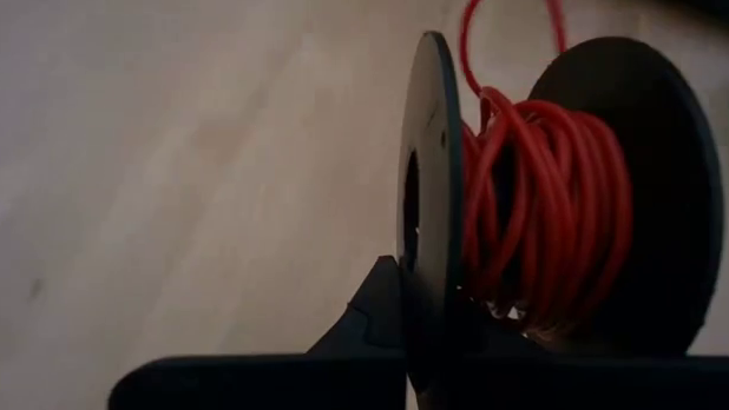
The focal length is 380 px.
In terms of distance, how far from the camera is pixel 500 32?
0.317 metres

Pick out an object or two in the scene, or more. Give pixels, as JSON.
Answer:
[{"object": "red-orange cord", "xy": [546, 207]}]

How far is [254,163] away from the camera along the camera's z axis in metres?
0.230

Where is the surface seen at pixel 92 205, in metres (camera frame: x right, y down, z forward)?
(-0.145, 0.000, 0.205)

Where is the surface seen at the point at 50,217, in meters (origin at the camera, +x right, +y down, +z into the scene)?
(-0.163, 0.007, 0.199)

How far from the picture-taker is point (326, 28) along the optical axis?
0.285 meters

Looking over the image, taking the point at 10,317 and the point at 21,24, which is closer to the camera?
the point at 10,317

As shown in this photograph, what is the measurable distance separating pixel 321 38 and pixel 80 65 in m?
0.155

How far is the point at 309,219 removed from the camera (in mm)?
221

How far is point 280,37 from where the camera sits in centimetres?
27.4

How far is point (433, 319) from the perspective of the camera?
70 millimetres

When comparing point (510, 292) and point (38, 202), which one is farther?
point (38, 202)

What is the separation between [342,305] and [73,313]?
12.9 cm

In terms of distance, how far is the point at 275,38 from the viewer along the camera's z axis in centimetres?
27.3

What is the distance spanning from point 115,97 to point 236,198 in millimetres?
101

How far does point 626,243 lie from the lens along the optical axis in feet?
0.245

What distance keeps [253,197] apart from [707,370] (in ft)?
0.690

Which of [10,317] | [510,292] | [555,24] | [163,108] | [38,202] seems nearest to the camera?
[510,292]
